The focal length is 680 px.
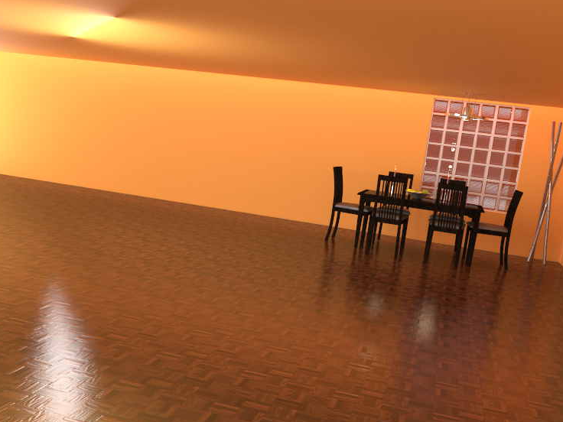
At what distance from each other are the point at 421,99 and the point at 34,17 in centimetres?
478

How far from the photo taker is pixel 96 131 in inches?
365

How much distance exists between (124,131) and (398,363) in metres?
6.58

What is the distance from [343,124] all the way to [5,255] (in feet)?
15.9

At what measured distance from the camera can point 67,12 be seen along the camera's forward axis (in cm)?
451

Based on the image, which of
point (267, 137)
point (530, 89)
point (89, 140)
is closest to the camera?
point (530, 89)

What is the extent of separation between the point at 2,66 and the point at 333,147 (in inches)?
194

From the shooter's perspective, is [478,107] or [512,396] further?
[478,107]

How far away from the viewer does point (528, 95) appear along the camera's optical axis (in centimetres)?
656

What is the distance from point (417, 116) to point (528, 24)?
16.8 ft

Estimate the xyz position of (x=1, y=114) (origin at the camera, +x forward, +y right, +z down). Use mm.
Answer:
(9621, -4047, -1398)

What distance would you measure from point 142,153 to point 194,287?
4962mm

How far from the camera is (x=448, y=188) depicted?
6595mm

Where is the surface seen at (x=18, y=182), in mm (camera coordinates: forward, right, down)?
(8999, -3547, -388)

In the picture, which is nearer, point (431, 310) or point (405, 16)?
point (405, 16)

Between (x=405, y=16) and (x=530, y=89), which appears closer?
(x=405, y=16)

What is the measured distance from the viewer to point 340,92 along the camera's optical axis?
844 centimetres

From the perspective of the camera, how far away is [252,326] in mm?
3817

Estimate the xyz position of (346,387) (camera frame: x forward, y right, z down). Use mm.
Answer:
(3069, 294, 795)

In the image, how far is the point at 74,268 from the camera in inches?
181

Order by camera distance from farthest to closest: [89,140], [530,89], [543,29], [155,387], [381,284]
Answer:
[89,140] → [530,89] → [381,284] → [543,29] → [155,387]

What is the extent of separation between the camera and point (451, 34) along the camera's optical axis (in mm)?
3636

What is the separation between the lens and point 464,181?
770 centimetres
